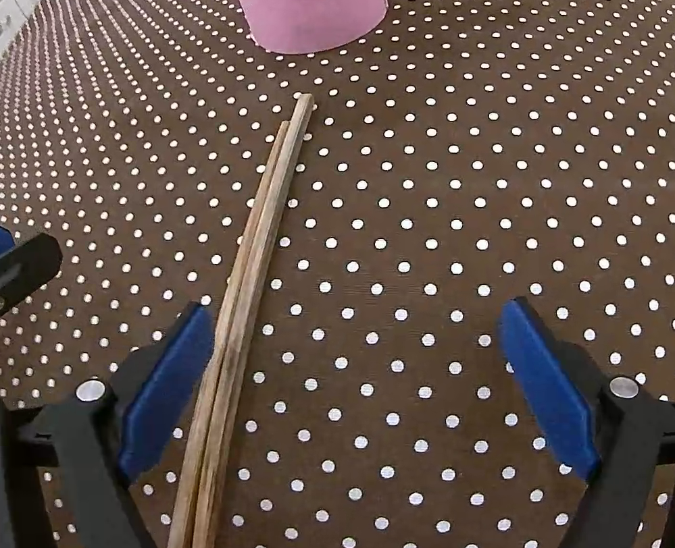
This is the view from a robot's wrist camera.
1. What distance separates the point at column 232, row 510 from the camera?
The point at column 232, row 510 sits about 110 mm away.
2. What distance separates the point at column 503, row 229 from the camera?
The point at column 503, row 229 sits about 129 mm away.
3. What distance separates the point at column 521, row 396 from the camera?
The point at column 521, row 396 sits about 108 mm away.
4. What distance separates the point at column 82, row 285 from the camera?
The point at column 82, row 285 sits about 154 mm away.
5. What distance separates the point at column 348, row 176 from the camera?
The point at column 348, row 176 sits about 149 mm away.
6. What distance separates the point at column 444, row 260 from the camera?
The point at column 444, row 260 sits about 129 mm away.
